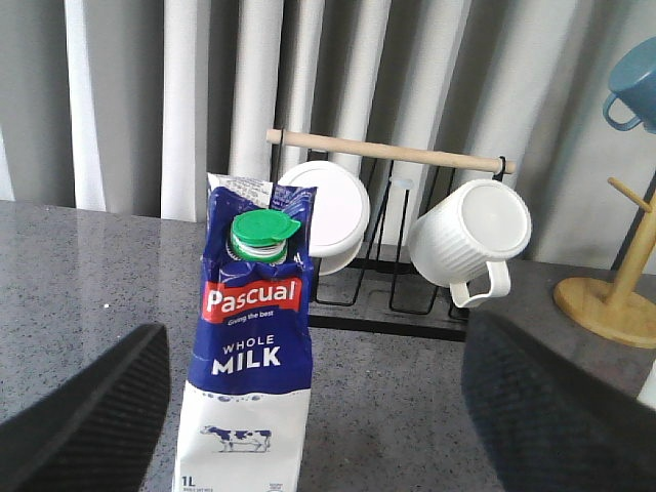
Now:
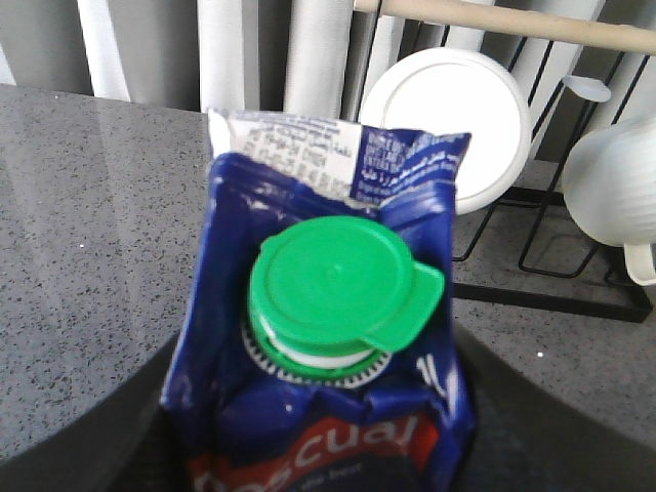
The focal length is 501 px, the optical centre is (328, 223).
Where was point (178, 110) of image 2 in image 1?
[143, 216]
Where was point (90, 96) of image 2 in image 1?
[74, 208]
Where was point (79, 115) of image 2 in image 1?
[66, 220]
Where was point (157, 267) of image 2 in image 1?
[130, 315]
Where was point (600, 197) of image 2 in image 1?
[425, 250]
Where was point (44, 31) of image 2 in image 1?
[43, 161]
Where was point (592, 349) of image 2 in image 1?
[439, 357]
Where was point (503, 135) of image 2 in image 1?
[353, 207]
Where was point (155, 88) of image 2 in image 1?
[126, 201]
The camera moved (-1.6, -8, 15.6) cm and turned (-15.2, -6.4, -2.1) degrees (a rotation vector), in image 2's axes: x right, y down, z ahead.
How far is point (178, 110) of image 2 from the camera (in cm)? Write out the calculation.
In image 1: (143, 216)
Lens distortion: small
Without the rotation = (143, 216) rotated by (15.2, 6.4, 2.1) degrees = (201, 76)
Shift in y = 76 - 110 = -34 px
Pixels from centre = 76 - 223 = -147 px
Depth = (focal length * move down - pixels from centre * move ahead) / shift = (501 * (-8) - (-147) * 15.6) / (-34) = (-4008 - (-2293.2)) / (-34) = -1714.8 / (-34) = 50.4 cm
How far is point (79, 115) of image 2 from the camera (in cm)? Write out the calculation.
In image 1: (66, 220)
Lens distortion: small
Without the rotation = (66, 220) rotated by (15.2, 6.4, 2.1) degrees = (128, 79)
Shift in x = 128 - 79 = 49 px
Pixels from centre = 128 - 328 = -200 px
Depth = (focal length * move right - pixels from centre * move ahead) / shift = (501 * (-1.6) - (-200) * 15.6) / 49 = (-801.6 - (-3120)) / 49 = 2318.4 / 49 = 47.3 cm
